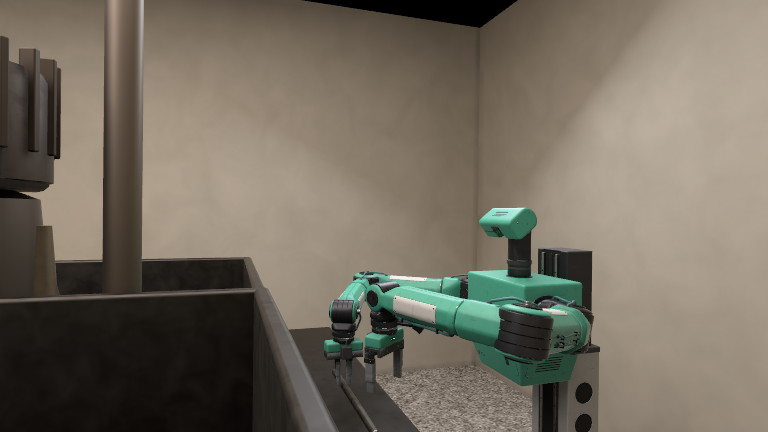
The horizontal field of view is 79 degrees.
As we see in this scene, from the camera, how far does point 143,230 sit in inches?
134.48

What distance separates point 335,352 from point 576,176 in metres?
2.302

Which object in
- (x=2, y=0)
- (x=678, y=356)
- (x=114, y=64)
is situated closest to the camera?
(x=114, y=64)

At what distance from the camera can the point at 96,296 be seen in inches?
37.10

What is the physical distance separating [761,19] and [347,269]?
3.005m

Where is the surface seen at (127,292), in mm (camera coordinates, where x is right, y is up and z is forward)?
(-572, -171, 1037)

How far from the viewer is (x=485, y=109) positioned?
417.0 cm

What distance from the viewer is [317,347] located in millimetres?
2092

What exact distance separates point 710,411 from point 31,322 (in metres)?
2.678

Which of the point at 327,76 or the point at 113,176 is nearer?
the point at 113,176

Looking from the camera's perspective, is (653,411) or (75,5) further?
(75,5)

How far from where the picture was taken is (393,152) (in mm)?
4022

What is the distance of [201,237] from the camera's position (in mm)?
3541

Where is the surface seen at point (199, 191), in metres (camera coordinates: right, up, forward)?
(-1.402, 0.186, 3.534)

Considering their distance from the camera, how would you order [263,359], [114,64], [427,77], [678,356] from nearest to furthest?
[263,359], [114,64], [678,356], [427,77]

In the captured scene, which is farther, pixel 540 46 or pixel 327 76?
pixel 327 76

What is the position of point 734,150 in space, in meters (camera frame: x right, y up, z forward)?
(1.588, 0.297, 2.107)

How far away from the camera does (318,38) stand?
3.807 m

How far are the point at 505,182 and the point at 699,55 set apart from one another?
5.737ft

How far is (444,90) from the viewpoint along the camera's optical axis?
4169 mm

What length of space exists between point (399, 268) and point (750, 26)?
2805mm

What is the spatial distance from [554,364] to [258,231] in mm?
2785

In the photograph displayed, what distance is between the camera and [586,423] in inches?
56.50
